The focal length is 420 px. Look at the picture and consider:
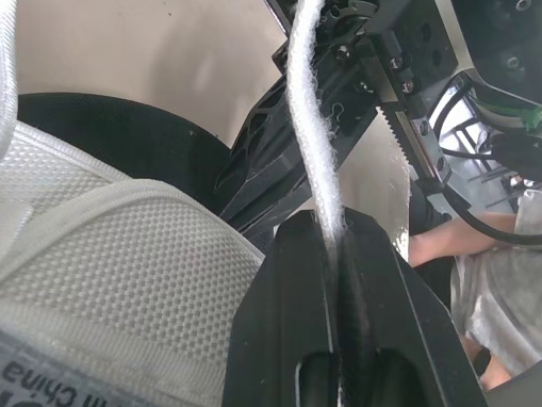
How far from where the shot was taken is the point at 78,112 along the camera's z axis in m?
0.130

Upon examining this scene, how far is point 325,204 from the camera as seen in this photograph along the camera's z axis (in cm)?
8.0

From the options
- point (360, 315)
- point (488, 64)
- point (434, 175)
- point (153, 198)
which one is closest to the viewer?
point (360, 315)

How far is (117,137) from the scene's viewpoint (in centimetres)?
13.7

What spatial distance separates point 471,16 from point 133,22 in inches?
5.05

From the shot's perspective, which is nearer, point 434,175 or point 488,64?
point 488,64

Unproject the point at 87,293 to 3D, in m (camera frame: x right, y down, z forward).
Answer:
(-0.034, 0.017, 0.079)

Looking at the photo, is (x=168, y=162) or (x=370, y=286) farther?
(x=168, y=162)

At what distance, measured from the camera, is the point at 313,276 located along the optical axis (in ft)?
0.216

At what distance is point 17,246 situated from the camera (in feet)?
0.255

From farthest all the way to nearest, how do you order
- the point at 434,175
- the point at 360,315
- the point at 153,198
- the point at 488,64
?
1. the point at 434,175
2. the point at 488,64
3. the point at 153,198
4. the point at 360,315

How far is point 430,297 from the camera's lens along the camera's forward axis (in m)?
0.064

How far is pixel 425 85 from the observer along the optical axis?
0.442ft

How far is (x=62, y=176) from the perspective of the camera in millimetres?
92

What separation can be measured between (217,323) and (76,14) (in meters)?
0.128

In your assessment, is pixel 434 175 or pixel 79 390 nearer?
pixel 79 390

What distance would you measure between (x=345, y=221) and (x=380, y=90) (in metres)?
0.075

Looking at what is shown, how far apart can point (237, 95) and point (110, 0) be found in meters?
0.068

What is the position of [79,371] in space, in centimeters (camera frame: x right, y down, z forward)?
(-3.3, 2.9, 7.2)

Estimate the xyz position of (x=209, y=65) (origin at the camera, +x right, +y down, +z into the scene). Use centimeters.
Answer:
(-2.9, -6.6, 19.9)

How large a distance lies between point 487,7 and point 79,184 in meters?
0.113

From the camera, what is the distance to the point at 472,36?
12.3cm

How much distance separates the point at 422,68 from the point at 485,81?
0.021m
